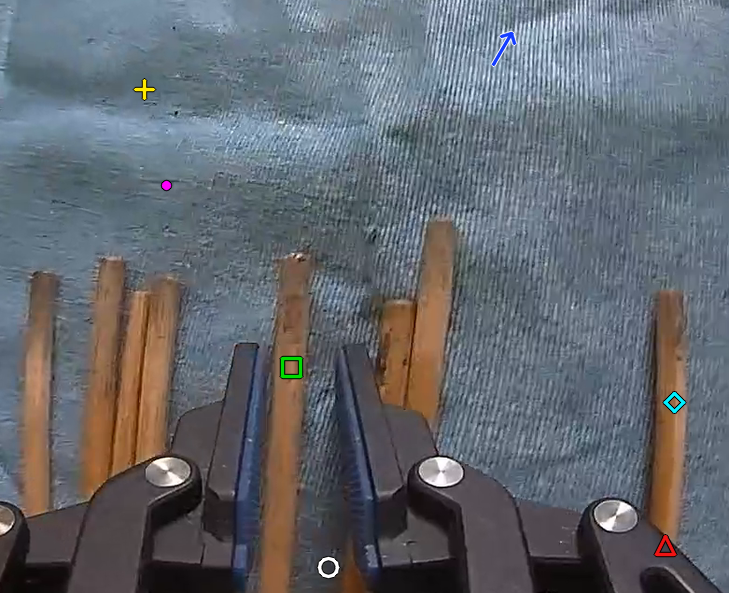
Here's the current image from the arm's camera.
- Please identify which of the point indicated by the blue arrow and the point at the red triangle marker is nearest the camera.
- The point at the red triangle marker.
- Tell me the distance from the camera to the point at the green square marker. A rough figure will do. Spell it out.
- Five inches.
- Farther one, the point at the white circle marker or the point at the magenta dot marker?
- The point at the magenta dot marker.
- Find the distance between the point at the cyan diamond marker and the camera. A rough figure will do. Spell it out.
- Four inches.
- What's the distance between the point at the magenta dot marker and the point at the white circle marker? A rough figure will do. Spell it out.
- Four inches.
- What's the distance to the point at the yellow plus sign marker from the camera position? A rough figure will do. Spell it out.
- Six inches.
